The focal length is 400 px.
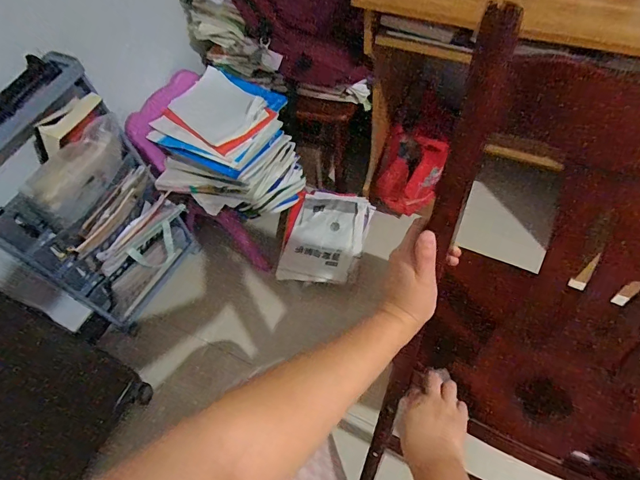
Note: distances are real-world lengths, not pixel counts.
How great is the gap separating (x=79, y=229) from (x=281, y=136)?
21.20 inches

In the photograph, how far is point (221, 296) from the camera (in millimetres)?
1337

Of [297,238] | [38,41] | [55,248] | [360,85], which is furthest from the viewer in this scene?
[297,238]

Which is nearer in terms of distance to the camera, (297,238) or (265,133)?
(265,133)

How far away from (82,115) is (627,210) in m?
1.06

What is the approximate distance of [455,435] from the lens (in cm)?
49.9

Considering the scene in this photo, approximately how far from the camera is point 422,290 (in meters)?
0.42

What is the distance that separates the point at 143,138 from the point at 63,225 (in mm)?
316

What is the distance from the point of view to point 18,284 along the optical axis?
96.4 centimetres

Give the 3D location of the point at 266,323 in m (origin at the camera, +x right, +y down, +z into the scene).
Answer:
(-0.166, 0.261, 1.252)

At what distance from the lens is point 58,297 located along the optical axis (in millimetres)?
1046

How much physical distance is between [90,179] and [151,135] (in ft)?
0.94

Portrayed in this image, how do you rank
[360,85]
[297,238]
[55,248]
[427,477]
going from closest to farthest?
[427,477] → [55,248] → [360,85] → [297,238]

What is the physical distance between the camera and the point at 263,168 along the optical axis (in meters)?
1.05

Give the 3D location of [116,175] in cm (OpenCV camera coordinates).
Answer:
(-46.1, -14.5, 90.9)

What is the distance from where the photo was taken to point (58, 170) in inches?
30.48

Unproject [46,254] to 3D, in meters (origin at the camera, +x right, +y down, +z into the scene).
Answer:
(-0.640, 0.033, 0.940)

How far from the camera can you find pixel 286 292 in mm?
1229

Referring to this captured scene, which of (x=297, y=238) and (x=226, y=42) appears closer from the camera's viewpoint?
(x=226, y=42)

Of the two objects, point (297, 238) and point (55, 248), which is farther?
point (297, 238)

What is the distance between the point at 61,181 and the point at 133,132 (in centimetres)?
30.2

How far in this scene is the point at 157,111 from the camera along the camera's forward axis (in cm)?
112.2

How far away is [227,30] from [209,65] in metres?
0.14
